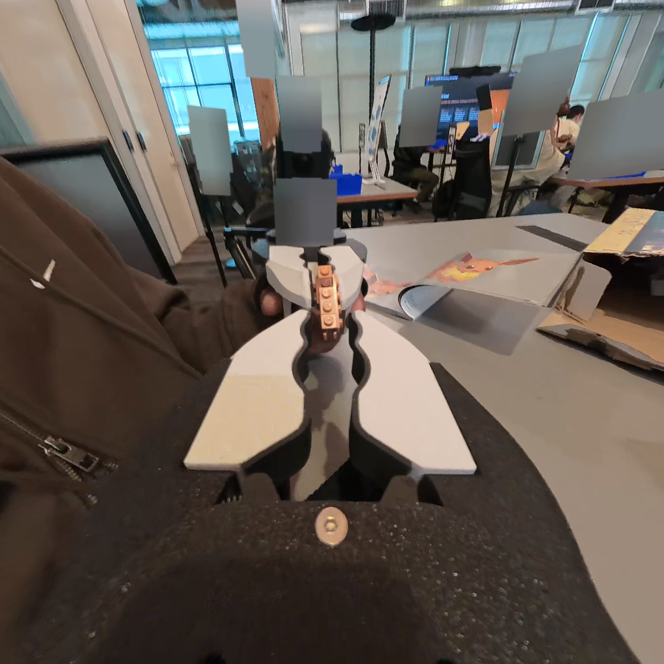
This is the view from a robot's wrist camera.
[request] Say the depth of the point at (579, 21). Report lengths in centimeters. Roughly is fine. Number only.
[reply] 474
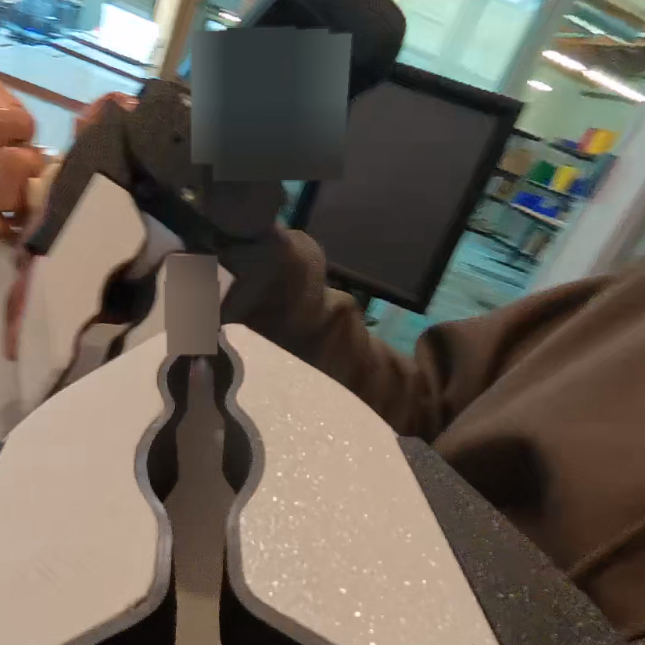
[request] Say the depth of the point at (464, 464). Report lengths in centimeters. Roughly is fine. Number only.
[reply] 36
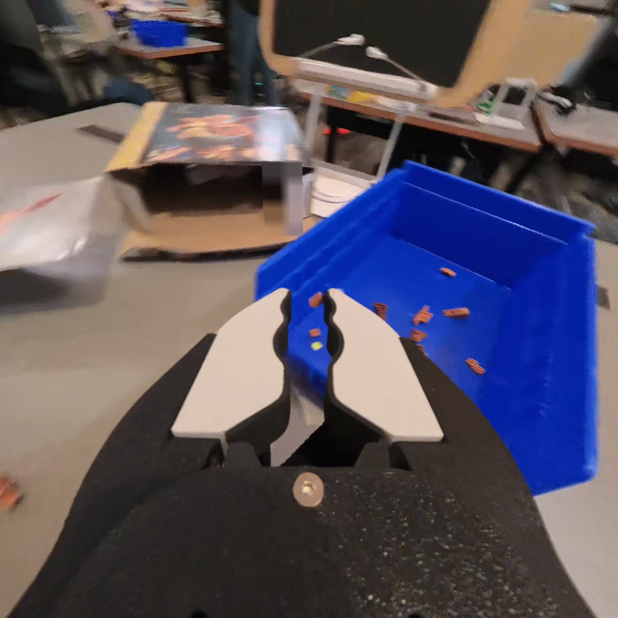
[request] Say the depth of the point at (147, 550). Report lengths in centimeters. Roughly is fine. Number only.
[reply] 4
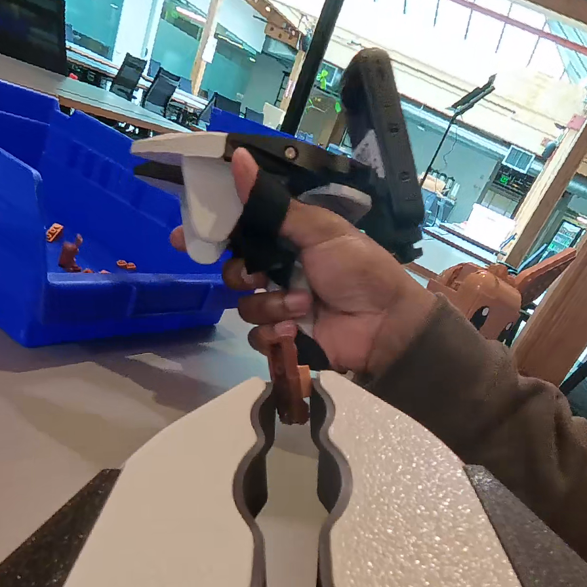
[request] Say the depth of the point at (469, 356). Report lengths in centimeters. Roughly is fine. Number only.
[reply] 32
